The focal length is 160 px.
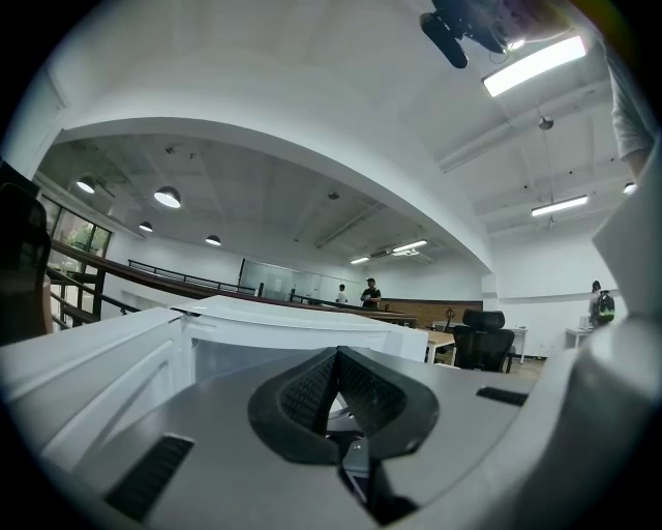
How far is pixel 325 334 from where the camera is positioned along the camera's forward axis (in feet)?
0.72

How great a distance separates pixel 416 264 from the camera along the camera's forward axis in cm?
494.2

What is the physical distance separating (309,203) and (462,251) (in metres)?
3.60

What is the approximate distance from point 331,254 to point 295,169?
12.184 feet

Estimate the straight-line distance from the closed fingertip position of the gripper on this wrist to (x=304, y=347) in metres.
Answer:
0.12

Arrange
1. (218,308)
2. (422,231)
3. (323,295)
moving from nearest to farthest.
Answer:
(218,308) → (422,231) → (323,295)

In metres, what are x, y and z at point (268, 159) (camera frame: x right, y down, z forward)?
(-1.299, -2.152, 2.613)

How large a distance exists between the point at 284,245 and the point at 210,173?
3.27 meters

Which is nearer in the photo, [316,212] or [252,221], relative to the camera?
[316,212]

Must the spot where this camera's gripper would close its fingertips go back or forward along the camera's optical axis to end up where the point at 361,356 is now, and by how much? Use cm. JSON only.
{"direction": "back", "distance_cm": 2.2}

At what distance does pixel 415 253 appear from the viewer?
439.9 cm

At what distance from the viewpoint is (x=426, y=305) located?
435.4 cm

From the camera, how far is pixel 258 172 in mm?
2934

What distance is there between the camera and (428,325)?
4122 millimetres

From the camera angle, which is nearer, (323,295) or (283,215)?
(283,215)

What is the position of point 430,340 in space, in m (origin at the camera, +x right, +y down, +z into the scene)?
(1.054, 0.785, 1.453)

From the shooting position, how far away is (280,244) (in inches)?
214.31

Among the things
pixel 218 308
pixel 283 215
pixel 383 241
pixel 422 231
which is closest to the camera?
pixel 218 308

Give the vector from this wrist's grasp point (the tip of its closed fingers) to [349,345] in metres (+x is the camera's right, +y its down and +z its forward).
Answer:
(0.017, 0.071, 0.126)

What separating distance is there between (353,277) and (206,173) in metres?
5.90

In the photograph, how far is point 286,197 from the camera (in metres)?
3.73

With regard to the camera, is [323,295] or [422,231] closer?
[422,231]

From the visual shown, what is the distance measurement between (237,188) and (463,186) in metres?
5.23

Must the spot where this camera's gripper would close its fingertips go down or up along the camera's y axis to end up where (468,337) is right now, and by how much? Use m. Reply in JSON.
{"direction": "down", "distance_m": 0.529}

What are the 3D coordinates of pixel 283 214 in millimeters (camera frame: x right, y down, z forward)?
(-1528, -1634, 4534)

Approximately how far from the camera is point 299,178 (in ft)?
10.11

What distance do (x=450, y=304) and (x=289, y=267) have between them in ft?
17.51
